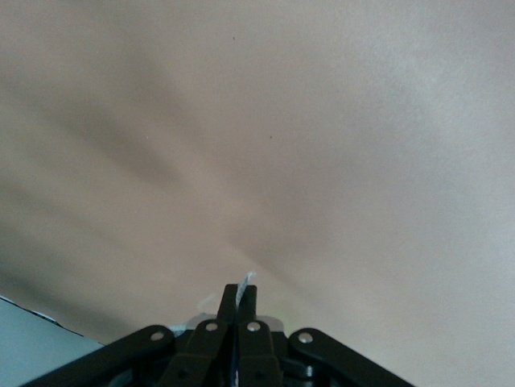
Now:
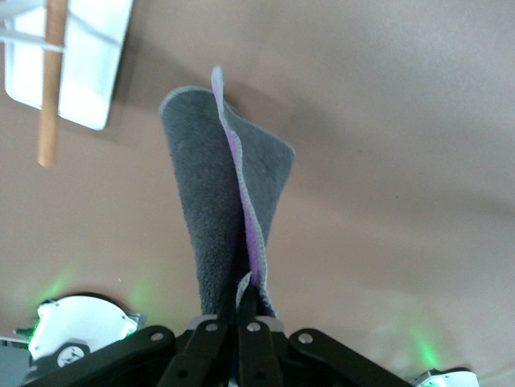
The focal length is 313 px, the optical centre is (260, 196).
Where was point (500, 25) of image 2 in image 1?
out of view
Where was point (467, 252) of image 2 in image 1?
[337, 252]
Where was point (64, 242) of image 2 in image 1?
out of view
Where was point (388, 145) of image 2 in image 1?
[272, 45]
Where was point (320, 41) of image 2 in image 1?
out of view
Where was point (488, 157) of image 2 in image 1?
[392, 126]
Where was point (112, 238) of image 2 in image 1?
out of view
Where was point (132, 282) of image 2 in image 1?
out of view
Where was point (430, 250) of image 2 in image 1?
[296, 233]
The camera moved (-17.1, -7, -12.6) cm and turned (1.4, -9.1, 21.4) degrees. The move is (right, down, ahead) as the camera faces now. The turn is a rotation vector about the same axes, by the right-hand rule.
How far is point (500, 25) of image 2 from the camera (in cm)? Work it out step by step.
In image 1: out of view, so can't triangulate
Depth ≈ 34.1 cm
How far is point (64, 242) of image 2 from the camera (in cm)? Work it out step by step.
In image 1: out of view, so can't triangulate
Depth ≈ 50.8 cm
